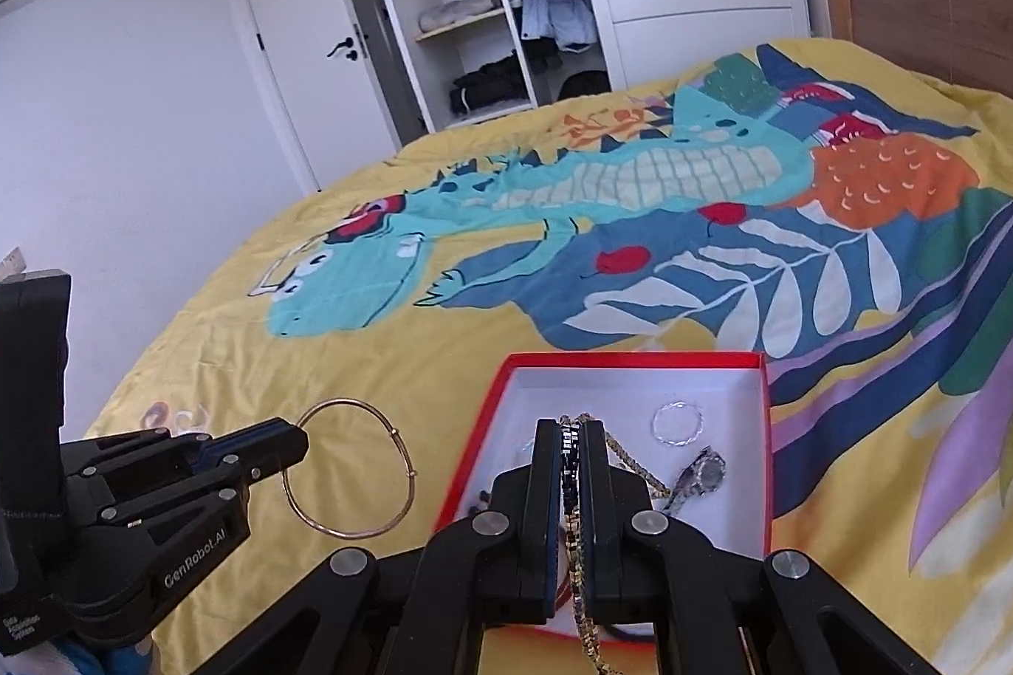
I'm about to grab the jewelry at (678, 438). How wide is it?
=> 1.5 inches
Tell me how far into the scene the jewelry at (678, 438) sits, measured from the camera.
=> 12.3 inches
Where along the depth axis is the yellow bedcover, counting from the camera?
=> 12.3 inches
